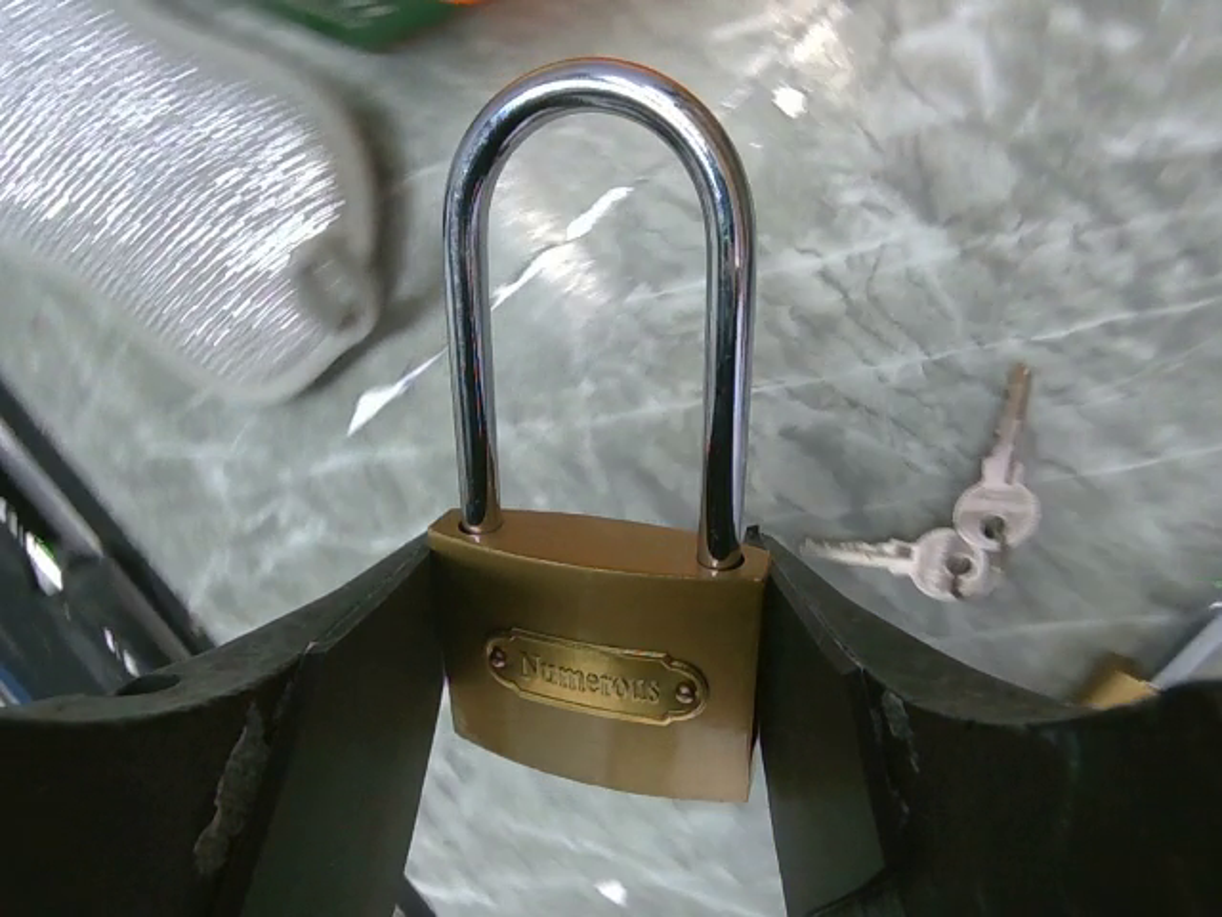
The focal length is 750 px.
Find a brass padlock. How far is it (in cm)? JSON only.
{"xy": [602, 669], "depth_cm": 12.1}
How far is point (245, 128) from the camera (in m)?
0.190
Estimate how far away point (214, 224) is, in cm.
19.9
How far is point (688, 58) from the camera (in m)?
0.172
